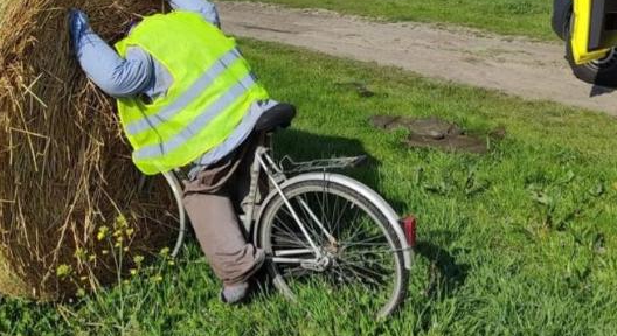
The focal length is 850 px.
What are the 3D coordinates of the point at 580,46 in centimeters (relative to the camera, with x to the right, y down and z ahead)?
(253, -114, 796)

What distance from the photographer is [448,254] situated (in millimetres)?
4387

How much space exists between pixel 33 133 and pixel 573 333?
247cm

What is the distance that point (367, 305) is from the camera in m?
3.72

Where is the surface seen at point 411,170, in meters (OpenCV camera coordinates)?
(0.69, 0.02, 5.68)

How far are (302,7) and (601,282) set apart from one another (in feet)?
33.3

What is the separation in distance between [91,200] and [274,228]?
0.92 meters

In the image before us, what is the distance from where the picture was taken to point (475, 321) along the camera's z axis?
3.64 m

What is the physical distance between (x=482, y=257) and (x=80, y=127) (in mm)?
2104

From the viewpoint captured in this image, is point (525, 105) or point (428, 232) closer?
point (428, 232)

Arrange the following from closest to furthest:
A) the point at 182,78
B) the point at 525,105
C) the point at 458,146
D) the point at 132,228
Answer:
the point at 182,78 → the point at 132,228 → the point at 458,146 → the point at 525,105

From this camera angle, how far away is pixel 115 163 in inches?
170

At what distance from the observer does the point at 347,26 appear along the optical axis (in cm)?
1207

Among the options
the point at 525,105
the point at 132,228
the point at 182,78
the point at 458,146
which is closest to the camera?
the point at 182,78

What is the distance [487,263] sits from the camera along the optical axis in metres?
4.29

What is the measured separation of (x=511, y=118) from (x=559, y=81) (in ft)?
6.58

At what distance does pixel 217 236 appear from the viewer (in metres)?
3.93

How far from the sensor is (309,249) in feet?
13.2

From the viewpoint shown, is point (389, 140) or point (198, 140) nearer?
point (198, 140)

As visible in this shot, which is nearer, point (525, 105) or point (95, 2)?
point (95, 2)

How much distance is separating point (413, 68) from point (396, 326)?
6.12m

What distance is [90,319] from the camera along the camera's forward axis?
3.94m

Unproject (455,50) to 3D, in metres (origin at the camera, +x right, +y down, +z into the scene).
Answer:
(1.79, -1.44, 10.43)
